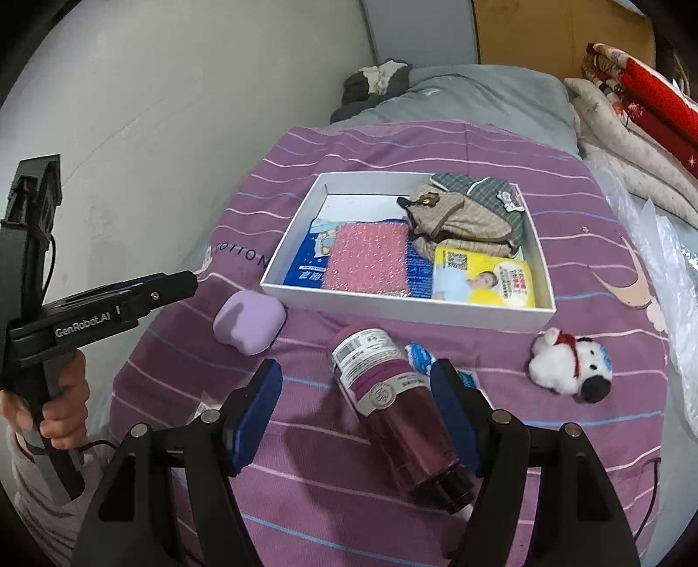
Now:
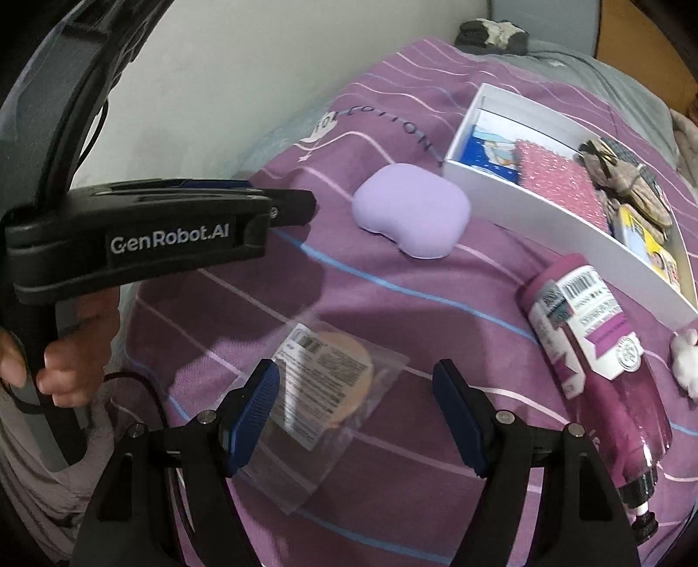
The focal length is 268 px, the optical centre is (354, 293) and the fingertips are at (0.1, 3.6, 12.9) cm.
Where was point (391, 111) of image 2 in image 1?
[244, 238]
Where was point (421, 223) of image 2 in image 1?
[245, 335]
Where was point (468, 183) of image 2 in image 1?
[279, 294]
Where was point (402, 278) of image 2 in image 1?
[246, 366]
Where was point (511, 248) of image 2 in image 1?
[318, 326]
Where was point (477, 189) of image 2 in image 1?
[285, 296]
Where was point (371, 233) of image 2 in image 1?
[225, 345]
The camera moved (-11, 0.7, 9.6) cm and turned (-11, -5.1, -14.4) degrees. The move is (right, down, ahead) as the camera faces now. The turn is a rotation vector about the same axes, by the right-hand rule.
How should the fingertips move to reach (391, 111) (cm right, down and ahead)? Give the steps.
In image 1: (244, 238)
Lens distortion: too large to triangulate
Estimated depth ≈ 19.2 cm
Right of the camera ≈ 3.2 cm
Down from the camera ≈ -15.9 cm
From the fingertips = (right, down, depth) − fingertips = (3.2, -15.9, 19.2) − (0.1, 3.6, 12.9) = (3.1, -19.5, 6.3) cm
If I closed now, would that point be between the fingertips? no
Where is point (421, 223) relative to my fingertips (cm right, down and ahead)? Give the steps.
In image 1: (245, 335)
Lens distortion: too large to triangulate
Estimated depth ≈ 13.0 cm
Right of the camera ≈ 3.4 cm
Down from the camera ≈ -3.6 cm
From the fingertips = (right, down, depth) − fingertips = (3.4, -3.6, 13.0) − (0.1, 3.6, 12.9) = (3.3, -7.2, 0.1) cm
If I closed now, would that point be between the fingertips? no
